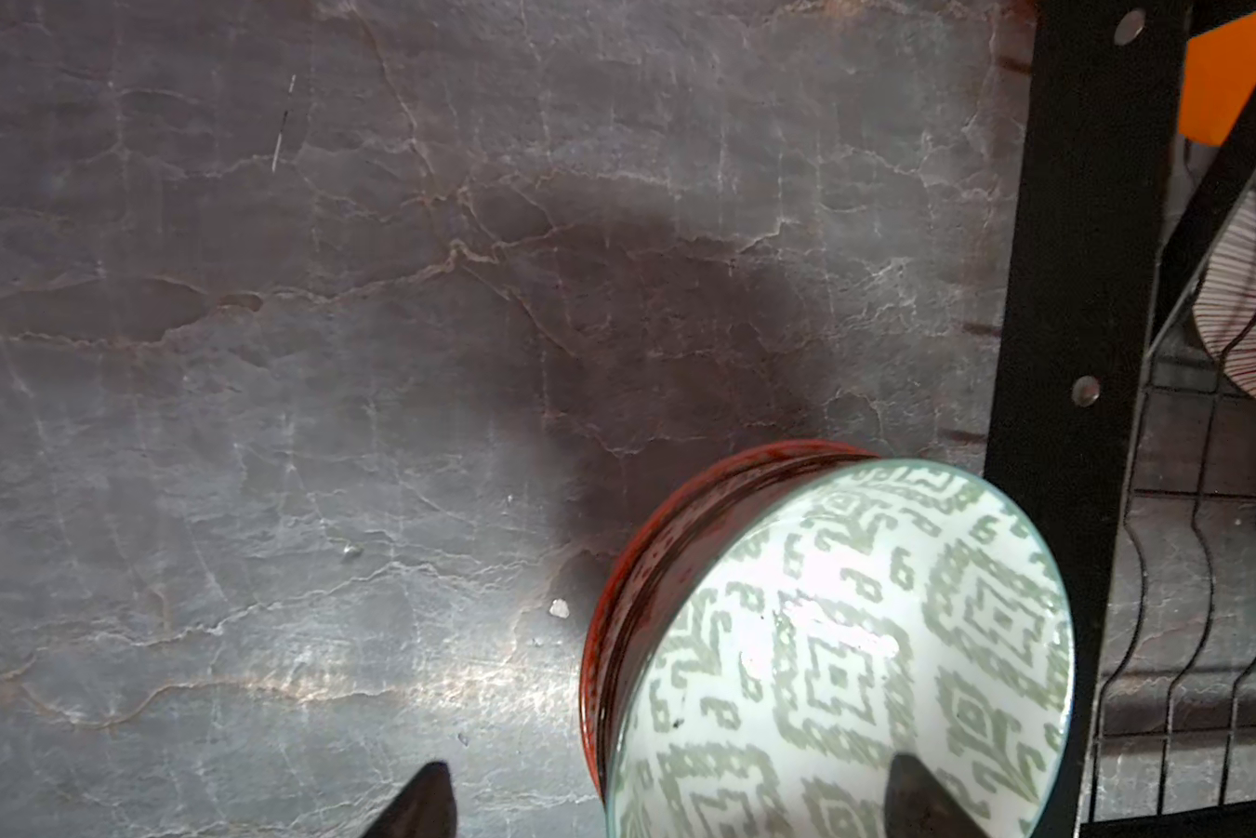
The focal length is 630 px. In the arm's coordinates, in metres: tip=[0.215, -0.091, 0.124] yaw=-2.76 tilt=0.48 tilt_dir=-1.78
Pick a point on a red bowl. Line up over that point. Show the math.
Red bowl: pixel (645, 548)
Spot straight below the gripper: (624, 687)
Gap right in the image ≈ 0.010 m
Gap up in the image ≈ 0.021 m
Image right, in the arm's axes = (cos(yaw), sin(yaw)) = (cos(-2.76), sin(-2.76)) = (-0.928, -0.372)
Image up, in the arm's axes = (-sin(yaw), cos(yaw)) = (0.372, -0.928)
Move = gap right × image right + gap up × image up = 0.010 × (-0.928, -0.372) + 0.021 × (0.372, -0.928) = (-0.001, -0.023) m
Target = tip + move = (0.215, -0.091) + (-0.001, -0.023) = (0.214, -0.114) m
Distance to move = √((-0.001)² + (-0.023)²) = 0.023 m
Already lined up (within 0.02 m)? 0.023 ≥ 0.02, so no
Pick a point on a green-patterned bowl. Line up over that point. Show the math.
Green-patterned bowl: pixel (836, 652)
Spot straight below the gripper: (624, 687)
Gap right in the image ≈ 0.071 m
Gap up in the image ≈ -0.017 m, ignoring height (the point only appears above the landing spot because of the viewpoint)
Image right, in the arm's axes = (cos(yaw), sin(yaw)) = (cos(-2.76), sin(-2.76)) = (-0.928, -0.372)
Image up, in the arm's axes = (-sin(yaw), cos(yaw)) = (0.372, -0.928)
Move = gap right × image right + gap up × image up = 0.071 × (-0.928, -0.372) + (-0.017) × (0.372, -0.928) = (-0.072, -0.011) m
Target = tip + move = (0.215, -0.091) + (-0.072, -0.011) = (0.143, -0.102) m
Distance to move = √((-0.072)² + (-0.011)²) = 0.073 m
Already lined up (within 0.02 m)? 0.073 ≥ 0.02, so no
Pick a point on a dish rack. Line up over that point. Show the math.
Dish rack: pixel (1068, 268)
Spot straight below the gripper: (624, 687)
Gap right in the image ≈ 0.141 m
Gap up in the image ≈ 0.089 m
Image right, in the arm's axes = (cos(yaw), sin(yaw)) = (cos(-2.76), sin(-2.76)) = (-0.928, -0.372)
Image up, in the arm's axes = (-sin(yaw), cos(yaw)) = (0.372, -0.928)
Move = gap right × image right + gap up × image up = 0.141 × (-0.928, -0.372) + 0.089 × (0.372, -0.928) = (-0.098, -0.135) m
Target = tip + move = (0.215, -0.091) + (-0.098, -0.135) = (0.117, -0.226) m
Distance to move = √((-0.098)² + (-0.135)²) = 0.167 m
Already lined up (within 0.02 m)? 0.167 ≥ 0.02, so no
